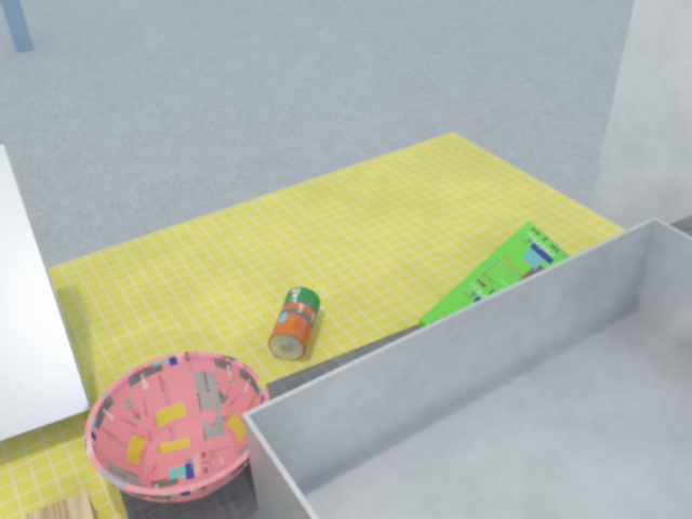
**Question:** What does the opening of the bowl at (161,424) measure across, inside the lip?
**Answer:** around 9.6 centimeters

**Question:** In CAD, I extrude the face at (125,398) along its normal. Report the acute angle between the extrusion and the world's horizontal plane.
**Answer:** around 26°

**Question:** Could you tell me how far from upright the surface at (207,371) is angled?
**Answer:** around 26°

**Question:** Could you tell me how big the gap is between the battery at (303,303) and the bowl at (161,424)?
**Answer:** around 4.6 centimeters

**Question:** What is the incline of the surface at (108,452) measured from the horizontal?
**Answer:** around 61°

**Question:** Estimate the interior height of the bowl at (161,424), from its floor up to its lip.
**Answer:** around 3.6 centimeters

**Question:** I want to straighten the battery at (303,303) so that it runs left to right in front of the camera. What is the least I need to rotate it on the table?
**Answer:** around 79°

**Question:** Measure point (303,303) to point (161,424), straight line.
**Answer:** around 12.5 centimeters

